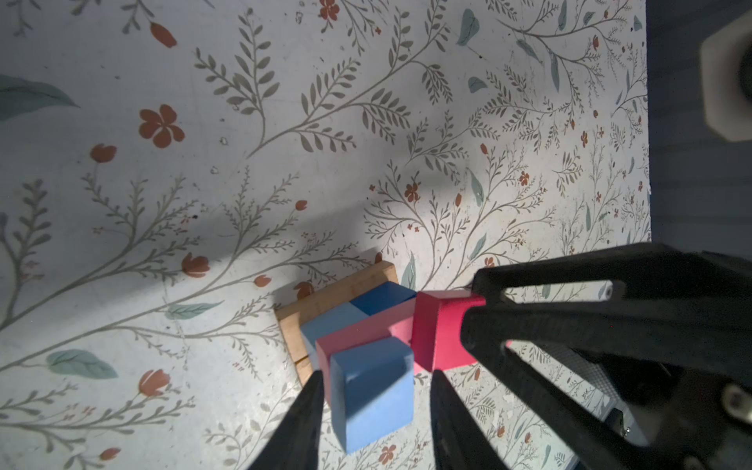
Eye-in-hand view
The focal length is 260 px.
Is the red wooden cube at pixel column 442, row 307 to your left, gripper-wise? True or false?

False.

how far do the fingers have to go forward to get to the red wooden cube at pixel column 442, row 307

Close to 2.4 centimeters.

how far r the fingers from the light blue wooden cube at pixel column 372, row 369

Something like 0.6 centimeters.

